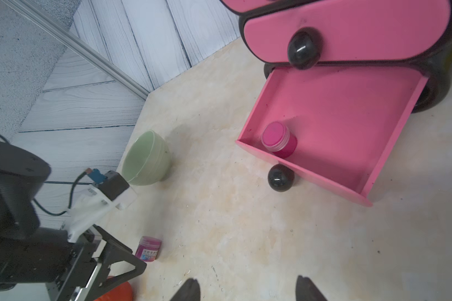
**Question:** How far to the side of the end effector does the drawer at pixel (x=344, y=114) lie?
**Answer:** Right: 10.2 cm

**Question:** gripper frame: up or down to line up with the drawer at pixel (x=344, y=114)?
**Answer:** Up

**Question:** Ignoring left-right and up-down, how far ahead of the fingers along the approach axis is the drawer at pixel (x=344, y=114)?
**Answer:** Around 14.3 cm

